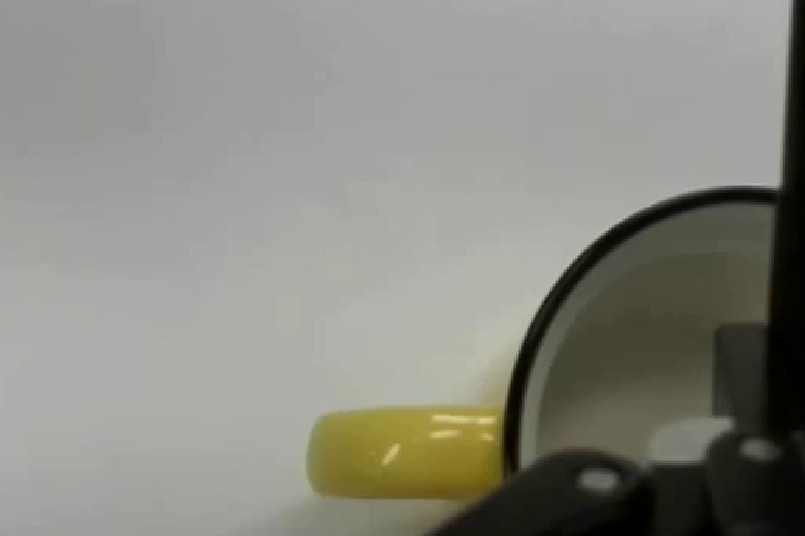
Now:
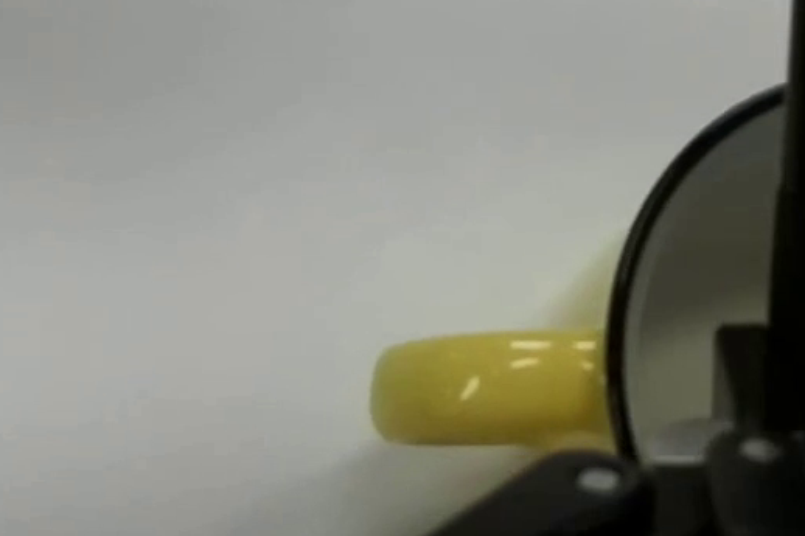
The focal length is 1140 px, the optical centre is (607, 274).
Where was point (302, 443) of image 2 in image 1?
[248, 493]
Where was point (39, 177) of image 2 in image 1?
[17, 245]
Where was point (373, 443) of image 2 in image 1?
[307, 497]
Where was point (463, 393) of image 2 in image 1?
[385, 458]
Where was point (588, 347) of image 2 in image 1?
[489, 421]
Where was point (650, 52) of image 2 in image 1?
[584, 139]
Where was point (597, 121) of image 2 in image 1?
[532, 202]
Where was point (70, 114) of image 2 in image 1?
[48, 187]
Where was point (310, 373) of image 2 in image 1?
[258, 428]
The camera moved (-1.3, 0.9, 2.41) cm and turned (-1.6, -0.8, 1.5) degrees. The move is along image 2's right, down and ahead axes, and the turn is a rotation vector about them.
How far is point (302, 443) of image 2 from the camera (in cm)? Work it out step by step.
Same point in image 1: (248, 493)
Lens distortion: small
Corrected for the turn = (248, 493) rotated by (1.6, 0.8, -1.5) degrees = (273, 468)
Parallax in x = 273 - 302 = -29 px
Pixels from centre = 273 - 607 = -334 px
Depth = (focal length × move right - pixels from centre × move ahead) / parallax = (1140 × (-1.3) - (-334) × 2.41) / (-29) = (-1482 - (-804.94)) / (-29) = -677.06 / (-29) = 23.3 cm
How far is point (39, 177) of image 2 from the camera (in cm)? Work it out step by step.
Same point in image 1: (17, 245)
Lens distortion: small
Corrected for the turn = (17, 245) rotated by (1.6, 0.8, -1.5) degrees = (36, 229)
Parallax in y = 229 - 177 = 52 px
Pixels from centre = 229 - 274 = -45 px
Depth = (focal length × move down - pixels from centre × move ahead) / parallax = (1140 × 0.9 - (-45) × 2.41) / 52 = (1026 - (-108.45)) / 52 = 1134.45 / 52 = 21.8 cm
